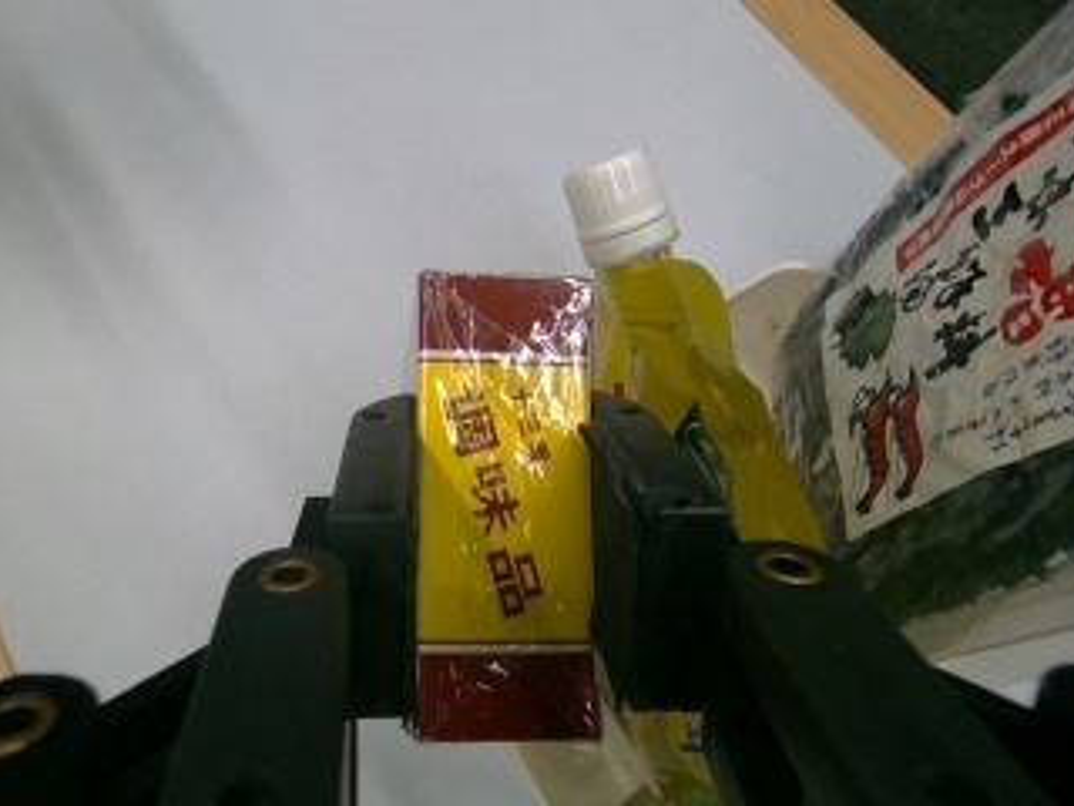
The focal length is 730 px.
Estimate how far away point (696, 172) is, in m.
0.396
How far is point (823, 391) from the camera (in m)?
0.256
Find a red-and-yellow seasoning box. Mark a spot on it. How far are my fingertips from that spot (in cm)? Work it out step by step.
Where the fingertips would meet: at (492, 445), depth ≈ 11.2 cm
Red-and-yellow seasoning box: at (501, 381), depth ≈ 9.6 cm
Ahead = object depth − fingertip depth = 9.6 − 11.2 = -1.6 cm
Right of the fingertips ≈ 0.0 cm
Down from the fingertips ≈ -0.9 cm
Distance = √(ahead² + right² + down²) = √((-1.6)² + 0.0² + (-0.9)²) = 1.8 cm
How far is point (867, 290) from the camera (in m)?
0.248
